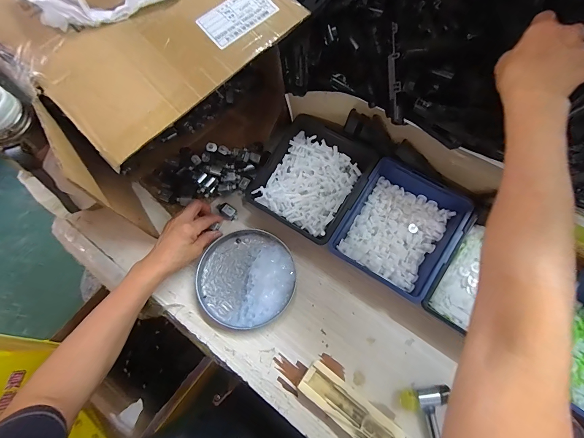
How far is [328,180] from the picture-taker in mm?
478

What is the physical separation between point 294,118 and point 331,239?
20.5 cm

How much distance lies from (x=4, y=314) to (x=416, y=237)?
1.44 meters

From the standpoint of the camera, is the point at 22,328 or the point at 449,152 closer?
the point at 449,152

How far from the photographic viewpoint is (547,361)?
198mm

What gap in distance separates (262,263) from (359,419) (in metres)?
0.24

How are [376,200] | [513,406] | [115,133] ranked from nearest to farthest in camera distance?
1. [513,406]
2. [115,133]
3. [376,200]

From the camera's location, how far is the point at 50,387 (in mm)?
340

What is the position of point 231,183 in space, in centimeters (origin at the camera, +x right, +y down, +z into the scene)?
(-10.0, -5.9, 50.2)

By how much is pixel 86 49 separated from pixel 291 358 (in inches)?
18.00

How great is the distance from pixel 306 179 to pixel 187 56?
22.9cm

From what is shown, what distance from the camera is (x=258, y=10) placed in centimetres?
36.8

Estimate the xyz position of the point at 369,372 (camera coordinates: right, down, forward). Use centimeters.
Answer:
(10.7, 21.4, 42.5)

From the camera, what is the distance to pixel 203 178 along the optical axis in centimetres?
49.1

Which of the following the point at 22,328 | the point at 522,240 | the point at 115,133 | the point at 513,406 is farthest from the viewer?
the point at 22,328

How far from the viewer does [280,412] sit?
0.40 meters

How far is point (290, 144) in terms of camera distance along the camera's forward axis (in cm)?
49.0

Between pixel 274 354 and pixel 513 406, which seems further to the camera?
pixel 274 354

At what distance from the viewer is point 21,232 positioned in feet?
3.87

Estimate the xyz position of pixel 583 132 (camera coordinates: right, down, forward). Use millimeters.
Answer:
(317, -94, 332)

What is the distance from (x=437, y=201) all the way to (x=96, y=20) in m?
0.49

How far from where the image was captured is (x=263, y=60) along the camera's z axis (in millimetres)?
565

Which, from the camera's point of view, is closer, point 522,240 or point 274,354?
point 522,240
